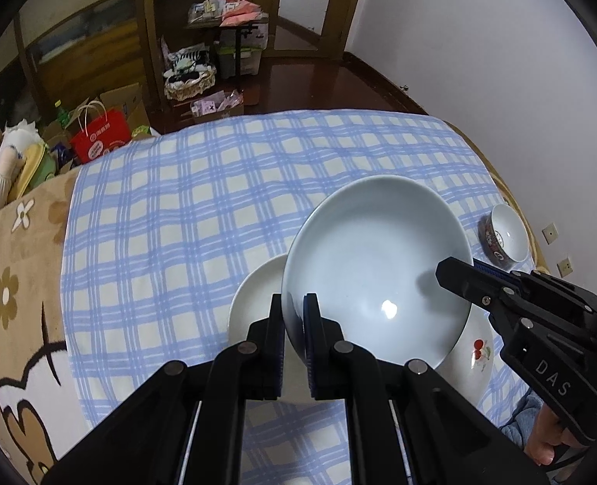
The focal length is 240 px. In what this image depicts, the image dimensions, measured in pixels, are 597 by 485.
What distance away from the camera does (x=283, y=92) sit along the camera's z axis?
4.071ft

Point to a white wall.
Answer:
[492, 65]

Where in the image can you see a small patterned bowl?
[507,235]

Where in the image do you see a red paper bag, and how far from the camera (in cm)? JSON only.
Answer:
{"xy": [100, 136], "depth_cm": 58.2}

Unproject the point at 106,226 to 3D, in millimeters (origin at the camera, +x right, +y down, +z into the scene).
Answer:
(-267, -22, 254)

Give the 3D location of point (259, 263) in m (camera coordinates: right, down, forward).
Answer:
(-0.044, 0.024, 0.269)

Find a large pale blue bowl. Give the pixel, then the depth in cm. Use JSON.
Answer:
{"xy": [375, 258], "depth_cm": 15.1}

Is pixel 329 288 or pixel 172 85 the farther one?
pixel 172 85

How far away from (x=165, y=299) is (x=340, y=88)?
1.708m

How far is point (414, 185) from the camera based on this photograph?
118 mm

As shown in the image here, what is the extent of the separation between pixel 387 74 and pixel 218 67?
1.229 m

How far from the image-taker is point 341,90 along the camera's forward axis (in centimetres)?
139.2

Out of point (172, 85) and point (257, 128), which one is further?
point (172, 85)

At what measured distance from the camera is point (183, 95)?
0.894 metres

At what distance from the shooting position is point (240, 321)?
0.627 ft

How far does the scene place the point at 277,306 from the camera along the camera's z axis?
0.105 metres

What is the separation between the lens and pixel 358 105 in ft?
4.381

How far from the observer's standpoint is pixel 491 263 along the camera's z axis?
1.029 ft

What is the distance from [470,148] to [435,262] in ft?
1.830

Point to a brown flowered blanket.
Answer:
(23, 258)

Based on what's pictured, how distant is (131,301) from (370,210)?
0.270 meters

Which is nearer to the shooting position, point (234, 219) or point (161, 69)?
point (234, 219)

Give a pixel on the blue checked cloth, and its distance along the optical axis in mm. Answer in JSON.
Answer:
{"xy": [190, 204], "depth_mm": 296}
